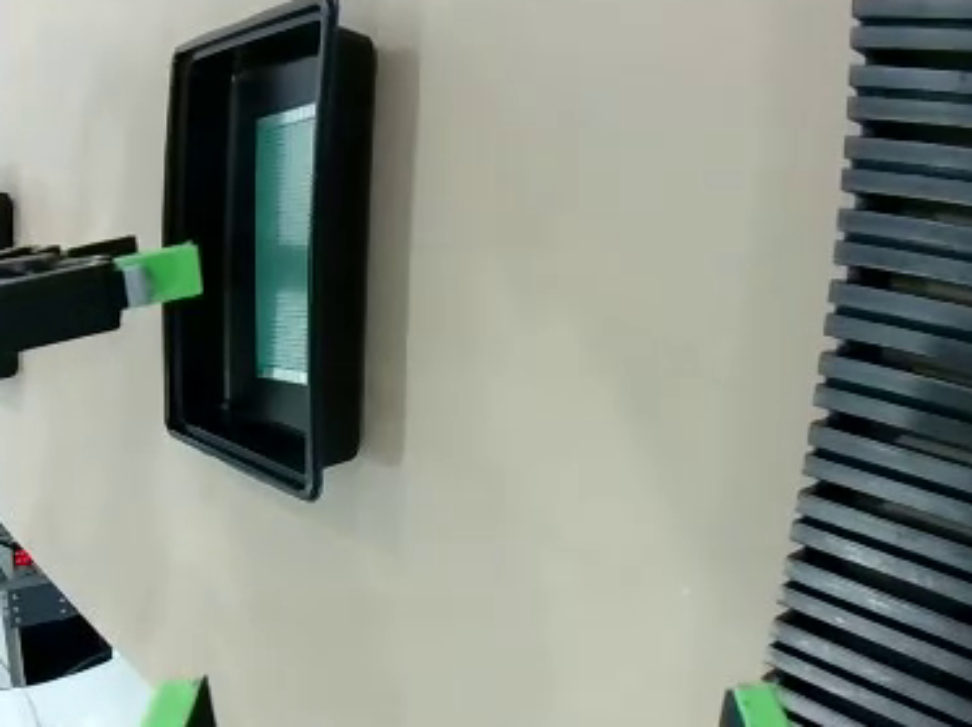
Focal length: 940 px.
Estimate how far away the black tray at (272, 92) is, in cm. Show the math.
True size ≈ 19.1 cm
Edges: (256, 476), (274, 12)
Apparent size = √((274 − 256)² + (476 − 12)²) = 464 px
Depth = focal length × true size / apparent size = 940 × 19.1 / 464 = 38.7 cm
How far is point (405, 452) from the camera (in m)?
0.35
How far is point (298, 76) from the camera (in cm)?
38.2
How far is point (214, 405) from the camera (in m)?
0.45
